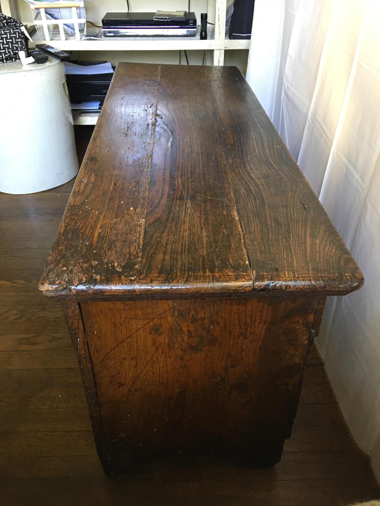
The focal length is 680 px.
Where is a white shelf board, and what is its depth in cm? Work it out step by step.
Position in the image: (143, 43)
Edge pixels: (35, 43), (249, 41)
Size in pixels = √((249 - 35)² + (43 - 41)²) = 214 px
Actual size ≈ 88.6 cm
Depth = focal length × actual size / size in pixels = 680 × 88.6 / 214 = 281.5 cm
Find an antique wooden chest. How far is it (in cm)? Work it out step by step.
Position in the image: (191, 269)
Edge pixels: (185, 66), (197, 449)
Size in pixels = √((197 - 185)² + (449 - 66)²) = 383 px
Actual size ≈ 96.1 cm
Depth = focal length × actual size / size in pixels = 680 × 96.1 / 383 = 170.6 cm
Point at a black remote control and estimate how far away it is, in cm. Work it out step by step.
Position in the image: (53, 52)
Edge pixels: (35, 44), (69, 59)
Size in pixels = √((69 - 35)² + (59 - 44)²) = 37 px
Actual size ≈ 14.6 cm
Depth = focal length × actual size / size in pixels = 680 × 14.6 / 37 = 268.3 cm
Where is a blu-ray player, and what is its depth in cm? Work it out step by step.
Position in the image: (147, 25)
Edge pixels: (102, 24), (196, 26)
Size in pixels = √((196 - 102)² + (26 - 24)²) = 94 px
Actual size ≈ 39.6 cm
Depth = focal length × actual size / size in pixels = 680 × 39.6 / 94 = 286.5 cm
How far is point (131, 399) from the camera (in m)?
1.730
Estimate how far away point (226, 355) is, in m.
1.675
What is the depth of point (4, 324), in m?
2.231
